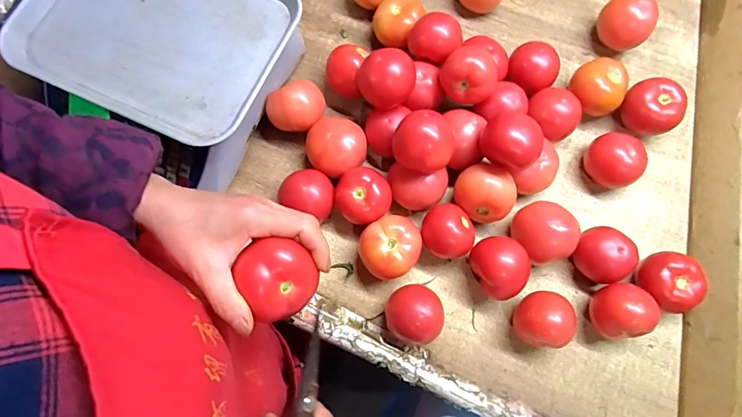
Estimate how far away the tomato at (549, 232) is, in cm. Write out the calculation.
Opposite edges: (509, 231), (581, 232)
True size ~ 8.3 cm
Size in the image = sqrt((581 - 509)**2 + (232 - 231)**2) = 72 px
Focal length ~ 400 px
Depth = focal length * true size / size in the image = 400 * 8.3 / 72 = 46.1 cm
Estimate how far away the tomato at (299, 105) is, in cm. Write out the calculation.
Opposite edges: (264, 105), (326, 105)
True size ~ 7.6 cm
Size in the image = 326 - 264 = 62 px
Depth = focal length * true size / size in the image = 400 * 7.6 / 62 = 49.0 cm
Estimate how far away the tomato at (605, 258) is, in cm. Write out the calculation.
Opposite edges: (571, 256), (639, 255)
True size ~ 7.9 cm
Size in the image = sqrt((639 - 571)**2 + (256 - 255)**2) = 68 px
Depth = focal length * true size / size in the image = 400 * 7.9 / 68 = 46.5 cm
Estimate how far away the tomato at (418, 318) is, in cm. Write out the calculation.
Opposite edges: (414, 284), (414, 344)
True size ~ 6.8 cm
Size in the image = 344 - 284 = 60 px
Depth = focal length * true size / size in the image = 400 * 6.8 / 60 = 45.3 cm
